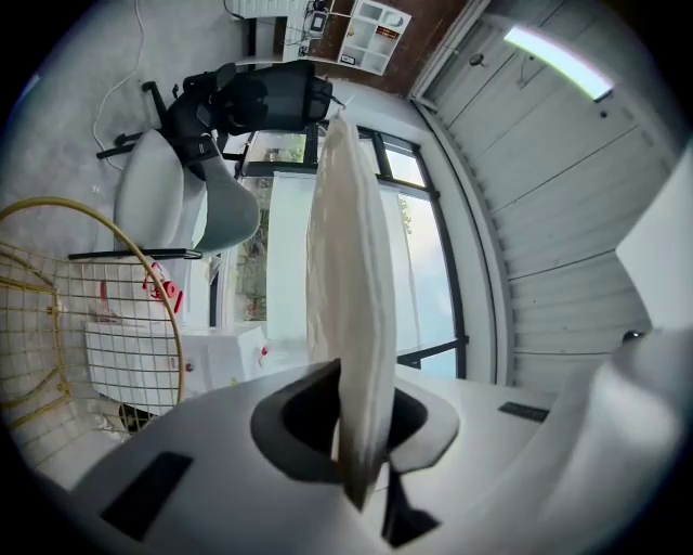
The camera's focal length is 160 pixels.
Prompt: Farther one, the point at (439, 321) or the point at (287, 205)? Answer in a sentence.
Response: The point at (439, 321) is deeper.

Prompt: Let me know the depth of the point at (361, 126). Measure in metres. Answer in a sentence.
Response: The point at (361, 126) sits about 1.61m away.

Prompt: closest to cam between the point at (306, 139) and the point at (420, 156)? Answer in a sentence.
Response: That's the point at (306, 139).

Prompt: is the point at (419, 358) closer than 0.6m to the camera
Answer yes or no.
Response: No

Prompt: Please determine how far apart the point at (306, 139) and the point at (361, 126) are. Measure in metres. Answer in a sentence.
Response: I get 0.78m.

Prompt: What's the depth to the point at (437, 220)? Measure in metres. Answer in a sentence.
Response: The depth is 1.65m.

